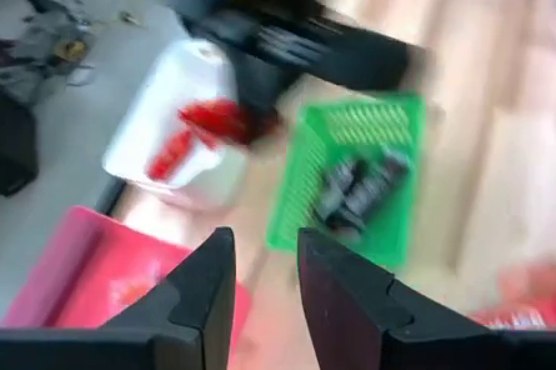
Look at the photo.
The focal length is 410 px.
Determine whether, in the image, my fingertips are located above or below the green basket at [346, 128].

The fingertips appear below the green basket at [346, 128] in the image.

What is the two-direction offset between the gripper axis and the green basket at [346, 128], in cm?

It's 10.4 centimeters right and 3.9 centimeters down in the gripper's frame.

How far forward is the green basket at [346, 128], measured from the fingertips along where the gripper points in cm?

29.5 centimeters along the approach axis.

